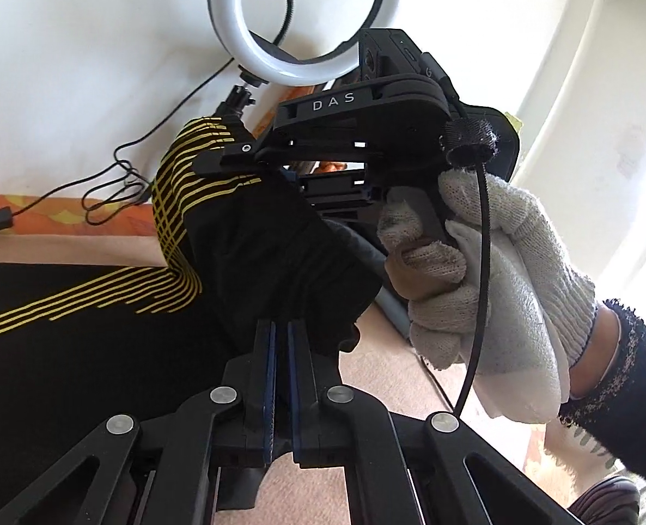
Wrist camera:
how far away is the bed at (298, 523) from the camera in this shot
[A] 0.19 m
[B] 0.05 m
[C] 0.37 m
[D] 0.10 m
[A] 0.19 m

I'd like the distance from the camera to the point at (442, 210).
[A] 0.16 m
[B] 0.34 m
[A] 0.16 m

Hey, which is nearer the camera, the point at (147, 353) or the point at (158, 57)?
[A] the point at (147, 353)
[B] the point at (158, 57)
[A] the point at (147, 353)

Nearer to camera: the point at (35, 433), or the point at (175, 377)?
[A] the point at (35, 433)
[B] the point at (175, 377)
[A] the point at (35, 433)

